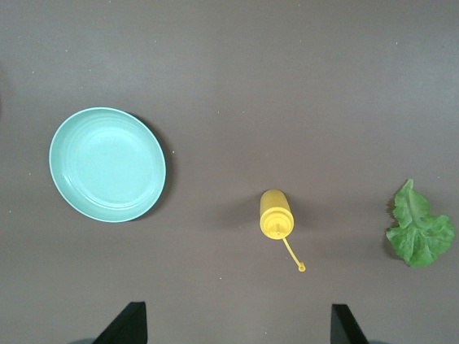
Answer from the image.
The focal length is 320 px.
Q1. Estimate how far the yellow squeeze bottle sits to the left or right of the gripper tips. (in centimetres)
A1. 3.2 centimetres right.

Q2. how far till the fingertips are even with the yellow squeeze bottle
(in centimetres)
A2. 27.2 centimetres.

